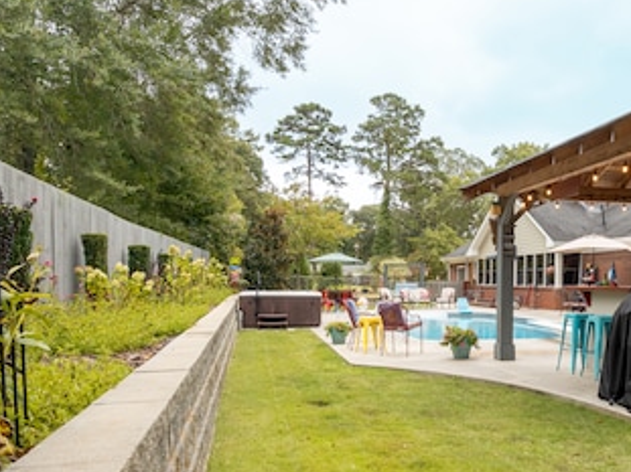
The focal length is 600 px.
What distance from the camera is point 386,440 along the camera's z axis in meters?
4.15

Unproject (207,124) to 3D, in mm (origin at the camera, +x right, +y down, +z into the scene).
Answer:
(-2847, -3033, 18102)

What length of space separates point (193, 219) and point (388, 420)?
17.9 m

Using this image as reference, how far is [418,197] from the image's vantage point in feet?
132

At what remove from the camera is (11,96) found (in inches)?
573

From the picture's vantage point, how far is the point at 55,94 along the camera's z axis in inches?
609

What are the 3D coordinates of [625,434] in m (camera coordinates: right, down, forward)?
(2.35, 1.50, 4.09)

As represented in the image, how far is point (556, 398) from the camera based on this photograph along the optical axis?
17.6 feet

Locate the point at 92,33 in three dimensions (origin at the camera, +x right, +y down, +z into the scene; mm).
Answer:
(-4789, -4414, 15091)

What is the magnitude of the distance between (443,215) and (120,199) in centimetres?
2341

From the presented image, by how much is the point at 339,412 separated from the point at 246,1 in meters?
15.0

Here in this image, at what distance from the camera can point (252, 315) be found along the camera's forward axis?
549 inches

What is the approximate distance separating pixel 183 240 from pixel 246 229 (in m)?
4.83

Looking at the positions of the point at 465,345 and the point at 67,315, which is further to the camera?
the point at 465,345

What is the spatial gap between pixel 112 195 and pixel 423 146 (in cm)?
2703

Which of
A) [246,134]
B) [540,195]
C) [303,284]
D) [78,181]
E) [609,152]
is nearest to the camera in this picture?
[609,152]

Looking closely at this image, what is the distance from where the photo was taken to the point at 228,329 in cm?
884

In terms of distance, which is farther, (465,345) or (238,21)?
(238,21)

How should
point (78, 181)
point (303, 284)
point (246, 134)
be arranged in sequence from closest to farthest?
point (78, 181)
point (303, 284)
point (246, 134)

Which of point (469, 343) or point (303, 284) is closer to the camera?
point (469, 343)

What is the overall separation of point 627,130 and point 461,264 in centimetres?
2288

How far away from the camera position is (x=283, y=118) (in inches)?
1695

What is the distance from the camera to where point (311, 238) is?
97.0ft
